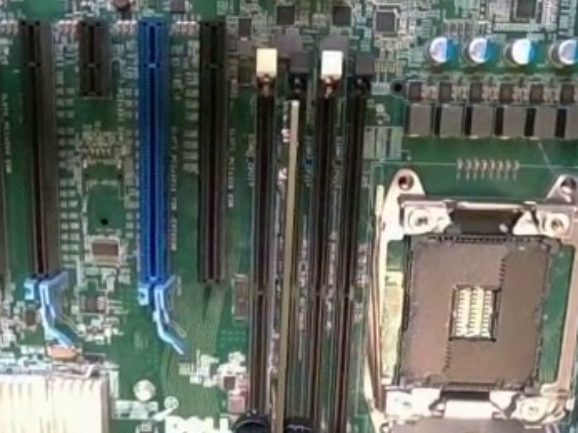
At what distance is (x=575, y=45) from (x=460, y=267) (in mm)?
81

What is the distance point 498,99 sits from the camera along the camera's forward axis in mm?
232

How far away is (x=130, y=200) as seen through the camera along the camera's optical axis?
0.233 m

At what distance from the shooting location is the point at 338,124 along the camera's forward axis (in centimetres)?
23.0

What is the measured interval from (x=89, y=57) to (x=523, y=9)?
145mm

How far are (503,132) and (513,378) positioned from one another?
0.091 m

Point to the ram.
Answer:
[287, 253]

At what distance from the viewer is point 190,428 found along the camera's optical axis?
9.78 inches

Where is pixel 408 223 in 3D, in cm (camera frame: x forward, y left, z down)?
(23.2, -4.1, 0.3)

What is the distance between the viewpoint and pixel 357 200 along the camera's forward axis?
0.762ft

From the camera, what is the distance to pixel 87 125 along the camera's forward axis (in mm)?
227

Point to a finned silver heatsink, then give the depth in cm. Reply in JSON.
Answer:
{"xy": [47, 425], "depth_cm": 23.6}

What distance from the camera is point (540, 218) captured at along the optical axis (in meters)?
0.236

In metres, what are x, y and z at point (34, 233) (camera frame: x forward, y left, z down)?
(0.225, 0.091, 0.006)

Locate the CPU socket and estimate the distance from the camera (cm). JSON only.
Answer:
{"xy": [475, 310], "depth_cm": 24.4}

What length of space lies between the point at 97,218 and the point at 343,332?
0.324 feet

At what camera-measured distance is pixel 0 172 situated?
0.743 feet

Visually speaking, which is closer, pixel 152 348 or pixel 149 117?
pixel 149 117

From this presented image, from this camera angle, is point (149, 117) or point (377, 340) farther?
point (377, 340)
